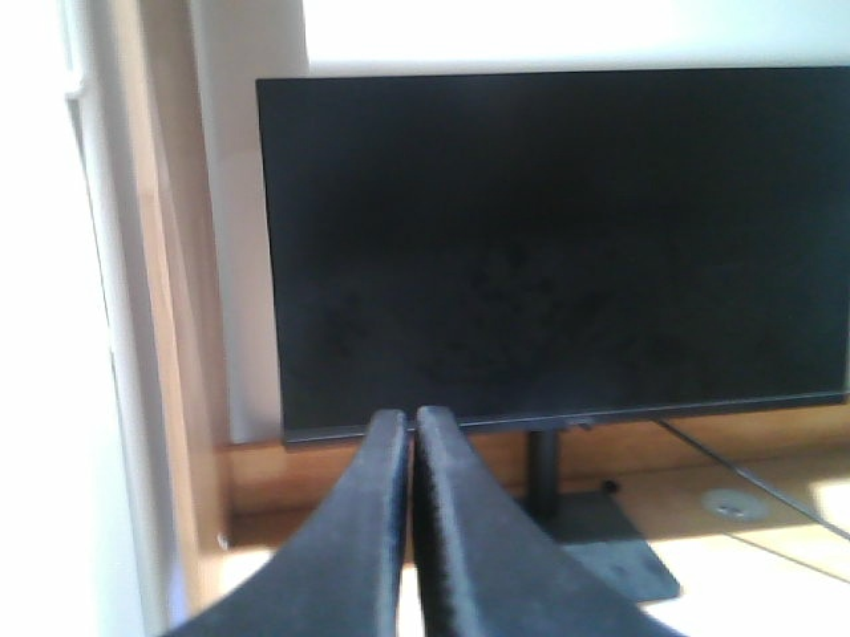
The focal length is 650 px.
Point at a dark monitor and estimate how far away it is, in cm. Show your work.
Position in the image: (600, 246)
Edge pixels: (553, 73), (562, 424)
Span in the image = sqrt((562 - 553)**2 + (424 - 73)**2) = 351 px
Physical span ~ 30.6 cm
Depth = focal length * physical span / span in the image = 650 * 30.6 / 351 = 56.7 cm
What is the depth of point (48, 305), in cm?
46.2
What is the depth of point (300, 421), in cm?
56.9
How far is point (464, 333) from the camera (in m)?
0.574
